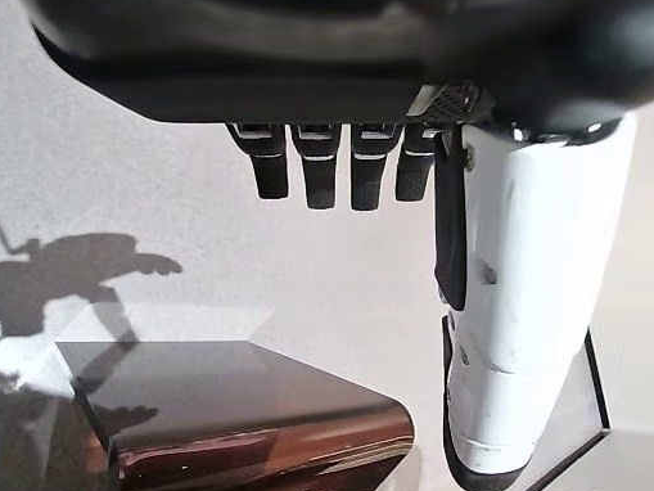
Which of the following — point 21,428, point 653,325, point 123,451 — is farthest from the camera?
point 653,325

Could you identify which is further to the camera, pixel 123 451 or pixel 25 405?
pixel 25 405

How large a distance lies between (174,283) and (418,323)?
1.956 ft

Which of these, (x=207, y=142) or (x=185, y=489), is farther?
(x=207, y=142)

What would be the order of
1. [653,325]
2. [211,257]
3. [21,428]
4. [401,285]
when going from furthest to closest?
[653,325] → [401,285] → [211,257] → [21,428]

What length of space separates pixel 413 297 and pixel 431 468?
388 mm

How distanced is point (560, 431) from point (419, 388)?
709mm

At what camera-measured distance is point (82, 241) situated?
0.60 meters

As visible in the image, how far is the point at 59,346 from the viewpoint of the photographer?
54.9 centimetres

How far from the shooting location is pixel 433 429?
980 millimetres

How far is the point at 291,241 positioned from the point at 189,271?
211 millimetres

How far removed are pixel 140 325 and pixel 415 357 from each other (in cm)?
62.3

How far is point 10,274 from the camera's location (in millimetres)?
547

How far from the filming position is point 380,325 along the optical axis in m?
0.94

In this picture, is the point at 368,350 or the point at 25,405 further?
the point at 368,350

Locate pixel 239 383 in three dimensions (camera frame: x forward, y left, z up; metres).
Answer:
(0.444, 0.092, -0.146)

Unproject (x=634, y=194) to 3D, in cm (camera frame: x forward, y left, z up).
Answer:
(138.8, -107.2, 17.7)

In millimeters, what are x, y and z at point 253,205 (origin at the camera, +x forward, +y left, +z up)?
(791, 139, 76)

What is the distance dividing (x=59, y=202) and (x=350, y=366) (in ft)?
1.93

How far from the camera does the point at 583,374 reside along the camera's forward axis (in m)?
1.51

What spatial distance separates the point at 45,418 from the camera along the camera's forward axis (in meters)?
0.55

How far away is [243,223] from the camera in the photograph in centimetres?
77.0

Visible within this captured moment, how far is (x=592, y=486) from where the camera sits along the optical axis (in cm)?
116.5
